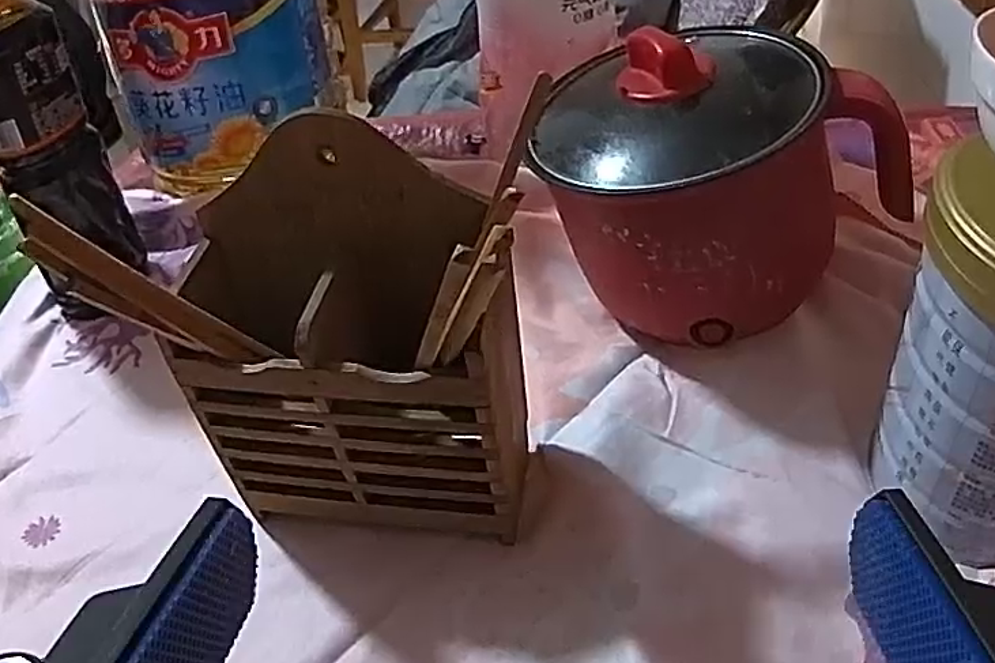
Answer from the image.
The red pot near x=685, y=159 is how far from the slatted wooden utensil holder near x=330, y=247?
0.169 metres
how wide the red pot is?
0.186 metres
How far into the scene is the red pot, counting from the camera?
0.392 metres
